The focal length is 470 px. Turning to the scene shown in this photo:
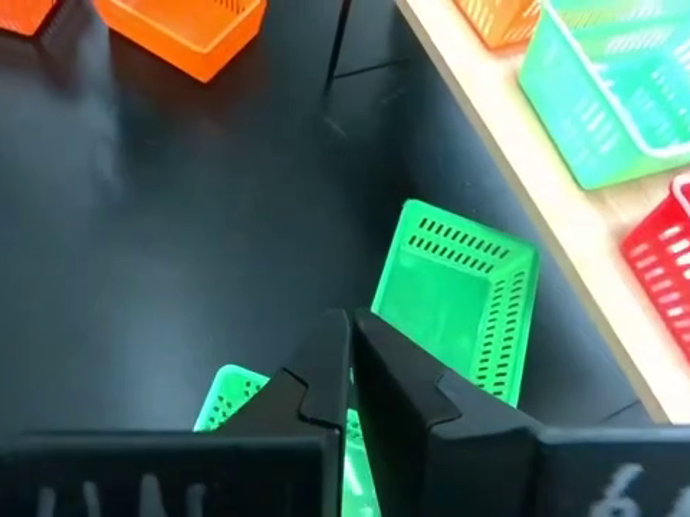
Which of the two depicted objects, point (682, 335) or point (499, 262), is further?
point (499, 262)

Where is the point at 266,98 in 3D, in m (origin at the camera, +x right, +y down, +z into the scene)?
(-0.074, -0.151, 0.441)

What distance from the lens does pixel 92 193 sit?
37.6cm

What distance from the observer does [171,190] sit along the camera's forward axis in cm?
39.0

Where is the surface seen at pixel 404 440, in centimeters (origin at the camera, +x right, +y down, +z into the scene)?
(0.9, 2.7, 7.2)

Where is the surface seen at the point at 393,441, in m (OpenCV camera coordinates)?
(0.008, 0.030, 0.077)

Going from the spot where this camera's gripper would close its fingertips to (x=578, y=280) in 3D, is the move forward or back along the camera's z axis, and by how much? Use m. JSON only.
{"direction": "forward", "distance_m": 0.159}

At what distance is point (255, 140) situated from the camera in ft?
1.386

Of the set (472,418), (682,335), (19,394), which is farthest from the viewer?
(19,394)

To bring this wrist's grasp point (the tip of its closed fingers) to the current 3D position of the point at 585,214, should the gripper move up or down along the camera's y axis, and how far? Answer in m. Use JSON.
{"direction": "up", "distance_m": 0.044}

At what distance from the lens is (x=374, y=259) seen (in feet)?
1.321

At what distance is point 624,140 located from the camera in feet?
0.791

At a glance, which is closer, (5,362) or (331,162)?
(5,362)

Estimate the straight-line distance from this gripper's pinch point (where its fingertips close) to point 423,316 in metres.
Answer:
0.288

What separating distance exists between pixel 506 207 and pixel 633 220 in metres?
0.165

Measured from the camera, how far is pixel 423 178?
44.1cm

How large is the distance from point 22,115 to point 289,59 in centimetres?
24.6

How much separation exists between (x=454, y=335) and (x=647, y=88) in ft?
0.747

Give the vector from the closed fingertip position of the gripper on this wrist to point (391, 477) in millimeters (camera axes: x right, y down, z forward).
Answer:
(4, 18, -31)

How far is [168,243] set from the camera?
37.4cm

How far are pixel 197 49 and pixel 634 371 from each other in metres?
0.393

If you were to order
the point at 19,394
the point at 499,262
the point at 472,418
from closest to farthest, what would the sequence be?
the point at 472,418
the point at 19,394
the point at 499,262

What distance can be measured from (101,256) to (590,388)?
409 millimetres

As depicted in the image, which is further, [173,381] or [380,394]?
[173,381]

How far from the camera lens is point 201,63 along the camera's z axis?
41.0 cm

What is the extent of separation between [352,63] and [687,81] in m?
0.276

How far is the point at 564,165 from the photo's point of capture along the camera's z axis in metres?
0.293
